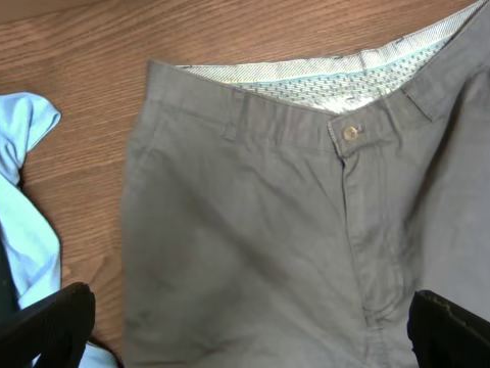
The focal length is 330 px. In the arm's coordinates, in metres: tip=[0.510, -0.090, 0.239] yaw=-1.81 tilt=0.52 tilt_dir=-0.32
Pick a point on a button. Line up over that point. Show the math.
Button: at (350, 133)
Where the gripper would land: (240, 232)
Offset right in the image ≈ 0.113 m
Offset up in the image ≈ 0.104 m
Image right, in the arm's axes = (cos(yaw), sin(yaw)) = (cos(-1.81), sin(-1.81)) = (-0.237, -0.972)
Image up, in the arm's axes = (-sin(yaw), cos(yaw)) = (0.972, -0.237)
Move = offset right · image right + offset up · image up = 0.113 · (-0.237, -0.972) + 0.104 · (0.972, -0.237) = (0.074, -0.134) m
Goal = tip + move = (0.510, -0.090) + (0.074, -0.134) = (0.584, -0.224) m
Length of the move = √(0.074² + (-0.134)²) = 0.153 m
Already lined up (within 0.02 m)? 0.153 ≥ 0.02, so no
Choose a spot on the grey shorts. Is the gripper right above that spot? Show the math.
Grey shorts: at (350, 180)
Where the gripper would land: (240, 232)
Offset right in the image ≈ 0.113 m
Offset up in the image ≈ 0.054 m
Image right, in the arm's axes = (cos(yaw), sin(yaw)) = (cos(-1.81), sin(-1.81)) = (-0.237, -0.972)
Image up, in the arm's axes = (-sin(yaw), cos(yaw)) = (0.972, -0.237)
Move = offset right · image right + offset up · image up = 0.113 · (-0.237, -0.972) + 0.054 · (0.972, -0.237) = (0.026, -0.123) m
Goal = tip + move = (0.510, -0.090) + (0.026, -0.123) = (0.536, -0.213) m
Length of the move = √(0.026² + (-0.123)²) = 0.126 m
Lined up (within 0.02 m)? 0.126 ≥ 0.02, so no
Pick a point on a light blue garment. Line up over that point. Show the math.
Light blue garment: at (17, 117)
Where the gripper would land: (240, 232)
Offset right in the image ≈ -0.218 m
Offset up in the image ≈ 0.110 m
Image right, in the arm's axes = (cos(yaw), sin(yaw)) = (cos(-1.81), sin(-1.81)) = (-0.237, -0.972)
Image up, in the arm's axes = (-sin(yaw), cos(yaw)) = (0.972, -0.237)
Move = offset right · image right + offset up · image up = -0.218 · (-0.237, -0.972) + 0.110 · (0.972, -0.237) = (0.159, 0.186) m
Goal = tip + move = (0.510, -0.090) + (0.159, 0.186) = (0.669, 0.096) m
Length of the move = √(0.159² + 0.186²) = 0.245 m
Already lined up (within 0.02 m)? 0.245 ≥ 0.02, so no
